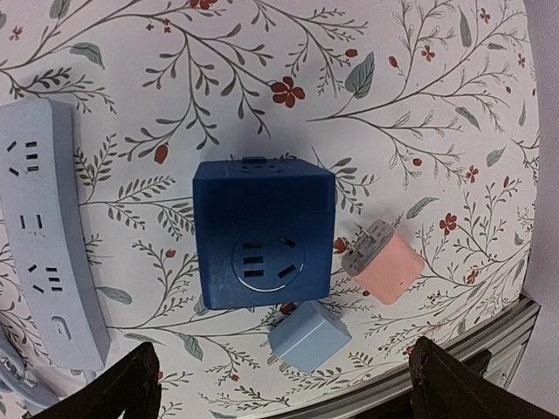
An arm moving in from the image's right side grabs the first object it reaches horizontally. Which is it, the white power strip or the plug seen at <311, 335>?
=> the plug
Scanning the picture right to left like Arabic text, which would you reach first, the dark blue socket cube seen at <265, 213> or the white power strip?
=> the dark blue socket cube
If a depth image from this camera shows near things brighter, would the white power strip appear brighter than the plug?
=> yes
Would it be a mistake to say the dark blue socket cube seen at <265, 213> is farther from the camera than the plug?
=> yes
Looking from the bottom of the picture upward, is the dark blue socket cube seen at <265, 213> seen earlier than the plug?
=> no
